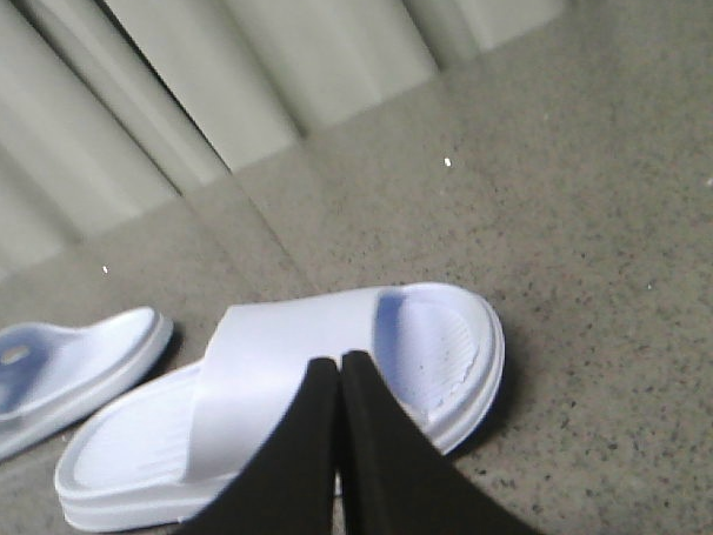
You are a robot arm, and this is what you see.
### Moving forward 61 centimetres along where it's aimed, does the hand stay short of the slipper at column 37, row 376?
no

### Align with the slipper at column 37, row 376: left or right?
left

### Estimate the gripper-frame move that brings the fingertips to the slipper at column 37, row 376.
21.1 centimetres left, 16.3 centimetres down, 25.4 centimetres forward

